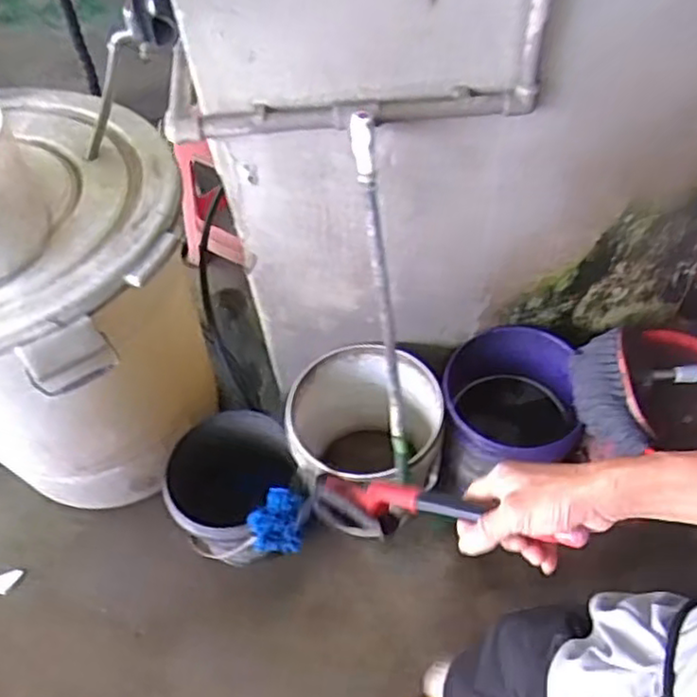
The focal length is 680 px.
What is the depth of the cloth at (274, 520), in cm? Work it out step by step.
Edges: (274, 487), (275, 553)
Physical size ≈ 12.7 cm
Apparent size = √((275 − 274)² + (553 − 487)²) = 66 px
Distance = focal length × physical size / apparent size = 680 × 12.7 / 66 = 130.8 cm
